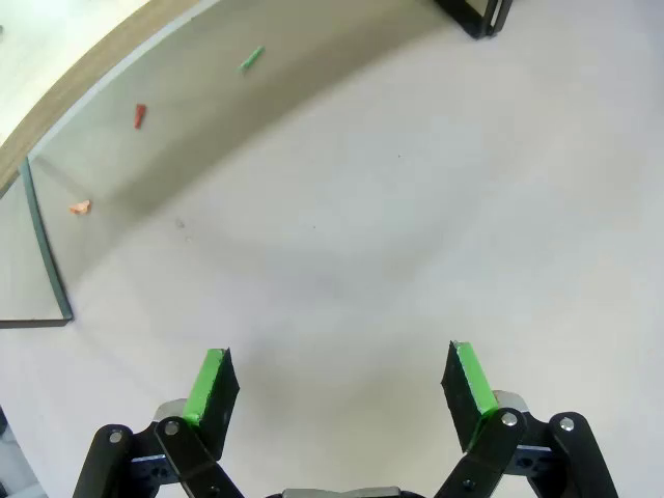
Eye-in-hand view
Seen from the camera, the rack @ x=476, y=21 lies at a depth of 23.3 cm.
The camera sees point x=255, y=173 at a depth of 24.7 cm.
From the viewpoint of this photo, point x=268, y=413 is 23.3 cm away.
